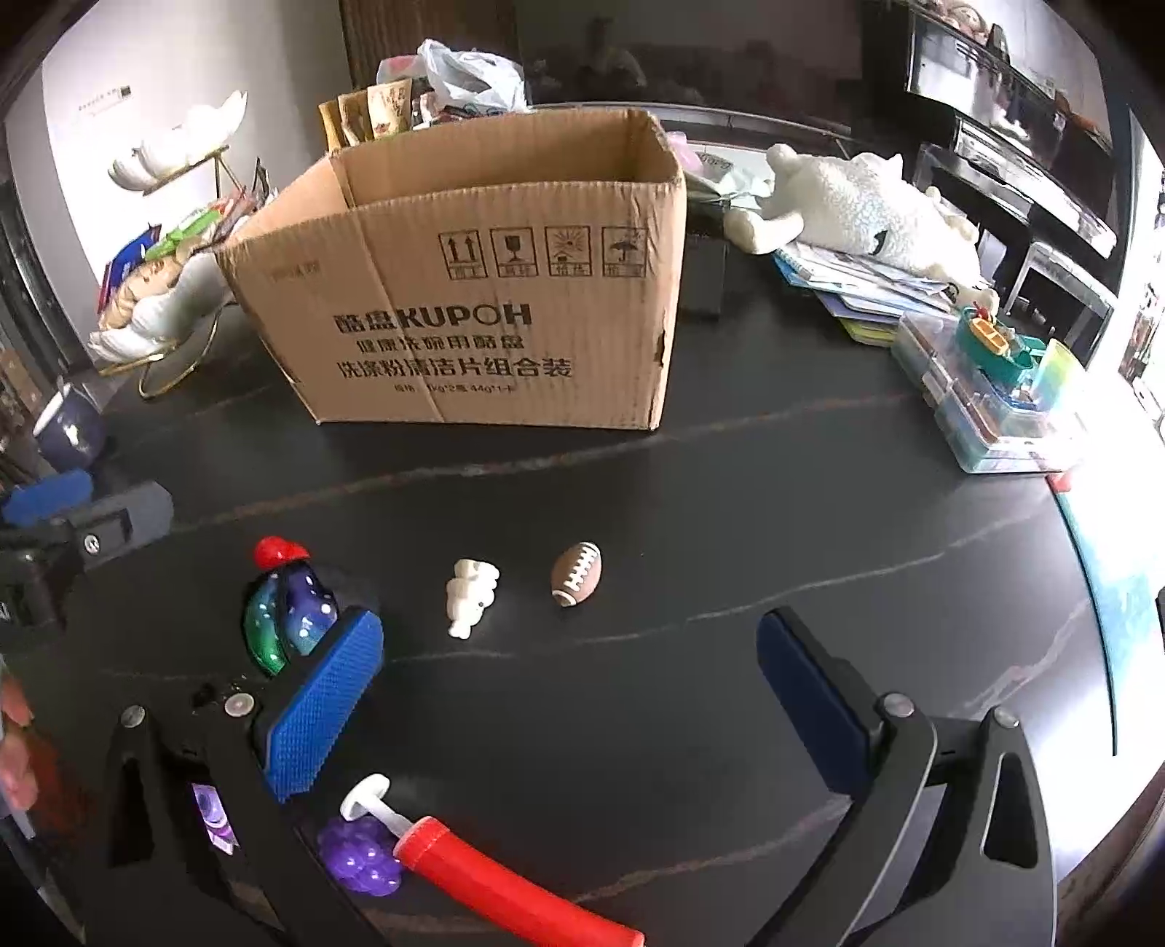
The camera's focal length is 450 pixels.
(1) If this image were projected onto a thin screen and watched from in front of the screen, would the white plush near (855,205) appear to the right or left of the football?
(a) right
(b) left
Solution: a
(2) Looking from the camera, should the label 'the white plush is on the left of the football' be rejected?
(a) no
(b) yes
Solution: b
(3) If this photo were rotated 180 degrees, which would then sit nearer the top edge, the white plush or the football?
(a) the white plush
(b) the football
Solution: b
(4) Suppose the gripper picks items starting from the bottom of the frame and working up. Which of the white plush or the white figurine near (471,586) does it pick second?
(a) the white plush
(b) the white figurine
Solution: a
